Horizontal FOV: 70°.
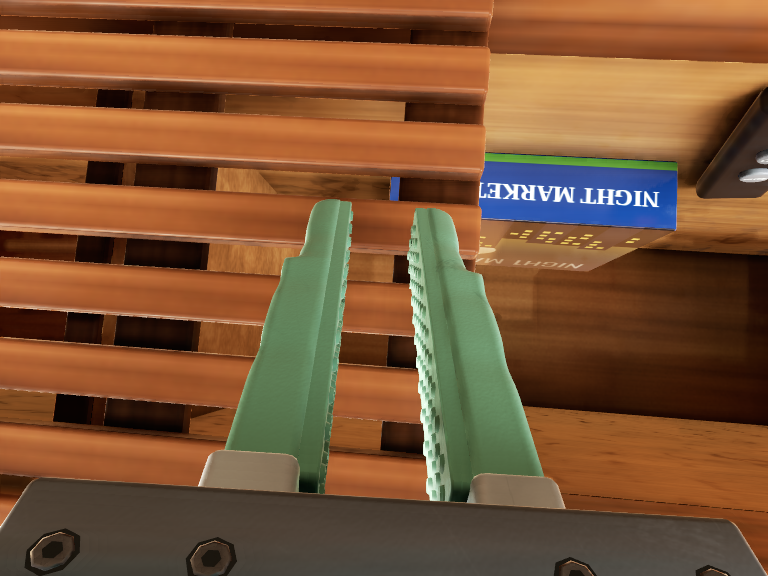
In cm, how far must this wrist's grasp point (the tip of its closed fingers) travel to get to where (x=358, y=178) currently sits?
32.3

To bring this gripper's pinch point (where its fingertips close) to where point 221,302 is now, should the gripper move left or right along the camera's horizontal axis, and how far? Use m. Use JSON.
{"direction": "left", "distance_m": 0.056}

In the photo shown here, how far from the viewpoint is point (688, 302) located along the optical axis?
665mm

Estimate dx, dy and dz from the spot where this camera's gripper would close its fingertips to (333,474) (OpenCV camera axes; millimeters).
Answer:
(-16, 80, 17)

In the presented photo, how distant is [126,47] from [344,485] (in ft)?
0.583

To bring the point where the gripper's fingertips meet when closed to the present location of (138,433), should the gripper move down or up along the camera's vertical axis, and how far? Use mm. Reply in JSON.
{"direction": "down", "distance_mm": 68}

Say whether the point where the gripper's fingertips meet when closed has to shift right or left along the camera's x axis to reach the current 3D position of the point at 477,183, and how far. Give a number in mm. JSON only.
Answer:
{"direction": "right", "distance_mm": 36}

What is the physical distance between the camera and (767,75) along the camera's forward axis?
10.50 inches

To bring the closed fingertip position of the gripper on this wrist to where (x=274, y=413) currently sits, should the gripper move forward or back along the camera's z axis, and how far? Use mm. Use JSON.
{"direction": "back", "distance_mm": 82}

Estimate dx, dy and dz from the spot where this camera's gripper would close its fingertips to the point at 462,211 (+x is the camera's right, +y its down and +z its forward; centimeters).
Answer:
(2.8, -0.9, 2.4)

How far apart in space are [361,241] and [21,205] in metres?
0.126

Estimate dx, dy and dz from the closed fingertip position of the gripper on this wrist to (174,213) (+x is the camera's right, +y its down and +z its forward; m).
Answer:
(-0.074, -0.009, 0.030)

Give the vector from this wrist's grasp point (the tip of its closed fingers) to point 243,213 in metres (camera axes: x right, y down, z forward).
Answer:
(-0.049, -0.009, 0.029)

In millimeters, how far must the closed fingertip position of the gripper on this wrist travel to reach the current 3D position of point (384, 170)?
39

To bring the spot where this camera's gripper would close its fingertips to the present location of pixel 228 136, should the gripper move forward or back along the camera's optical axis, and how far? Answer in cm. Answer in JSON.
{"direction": "forward", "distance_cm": 3.2}

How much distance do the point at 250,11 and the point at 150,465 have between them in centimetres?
16.8

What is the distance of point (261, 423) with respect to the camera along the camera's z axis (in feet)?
0.274

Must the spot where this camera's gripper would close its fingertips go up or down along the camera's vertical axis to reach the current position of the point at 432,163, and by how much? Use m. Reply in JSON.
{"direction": "up", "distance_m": 0.026}

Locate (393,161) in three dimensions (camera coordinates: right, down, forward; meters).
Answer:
(0.003, -0.045, 0.195)

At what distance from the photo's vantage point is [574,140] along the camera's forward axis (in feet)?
1.189
